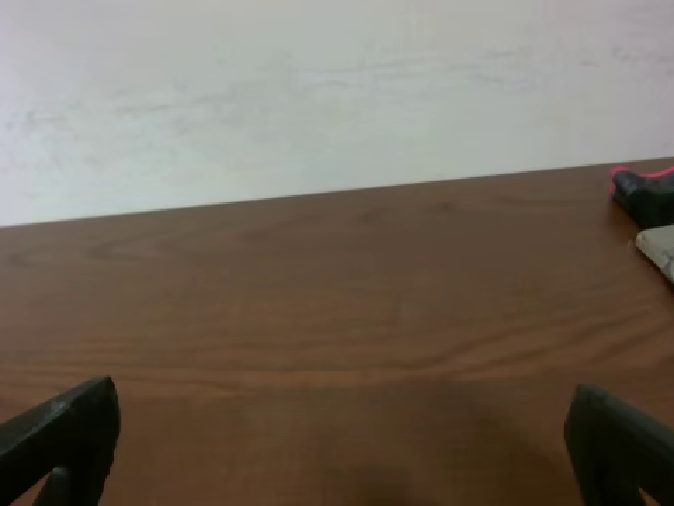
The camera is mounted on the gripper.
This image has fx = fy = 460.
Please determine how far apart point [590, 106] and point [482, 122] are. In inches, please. 5.0
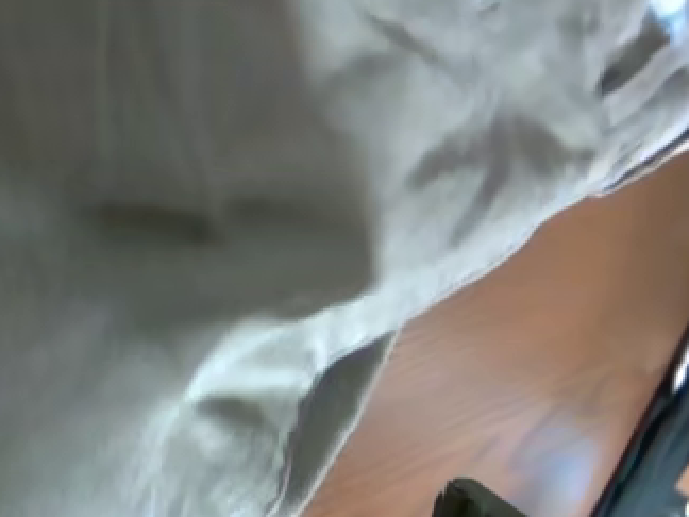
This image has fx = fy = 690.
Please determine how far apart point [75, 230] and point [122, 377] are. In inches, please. 1.4
